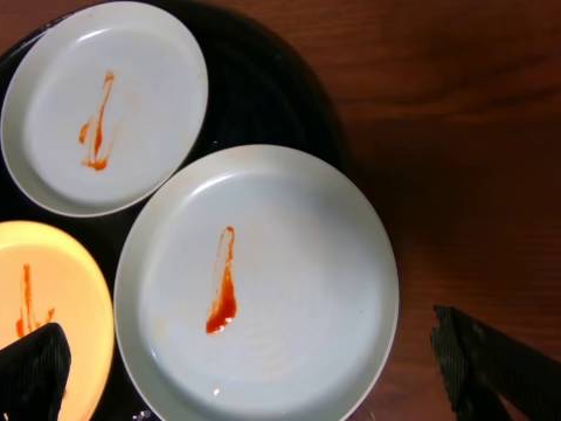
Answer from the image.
What is the true 3D distance from point [119, 221] to point [164, 236]? Give it in cm. -> 4.5 centimeters
What is the true 3D distance from point [85, 95] to point [375, 288]? Give it in cm. -> 27.7 centimeters
What is the true 3D distance from point [80, 277] to point [217, 181]? Give it in cm. -> 12.7 centimeters
Does point [217, 181] appear deeper in the image than point [375, 288]? Return a boolean. -> true
Checking: how far is point [454, 214] from my camera right now? Give it in cm. -> 26.2 centimeters
